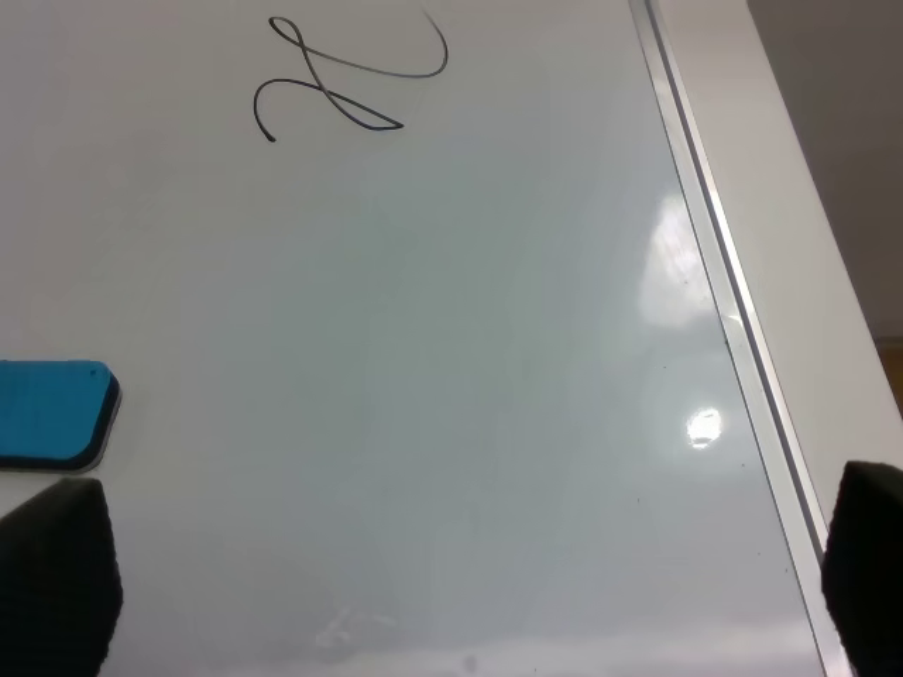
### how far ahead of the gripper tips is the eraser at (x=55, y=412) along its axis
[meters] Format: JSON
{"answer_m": 0.277}

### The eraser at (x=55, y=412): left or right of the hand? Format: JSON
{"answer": "left"}

